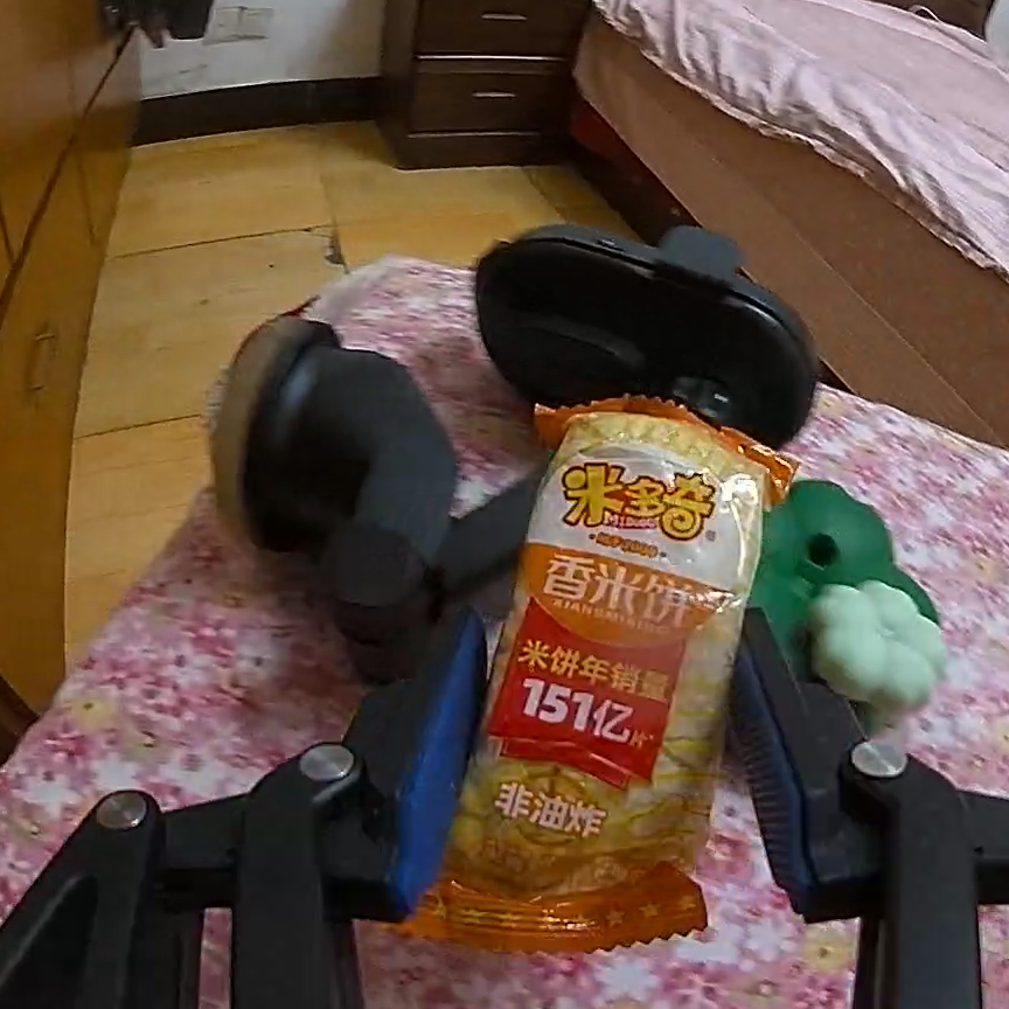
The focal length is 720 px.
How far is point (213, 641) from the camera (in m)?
0.154
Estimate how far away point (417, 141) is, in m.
1.493
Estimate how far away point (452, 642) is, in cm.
10.1
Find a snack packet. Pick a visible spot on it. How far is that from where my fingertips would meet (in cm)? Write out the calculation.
Where the fingertips would meet: pixel (609, 628), depth ≈ 13.1 cm
Snack packet: pixel (585, 800), depth ≈ 9.2 cm
Ahead = object depth - fingertip depth = 9.2 - 13.1 = -3.9 cm
Right of the fingertips ≈ -0.3 cm
Down from the fingertips ≈ 1.6 cm
Distance = √(ahead² + right² + down²) = √((-3.9)² + (-0.3)² + 1.6²) = 4.2 cm
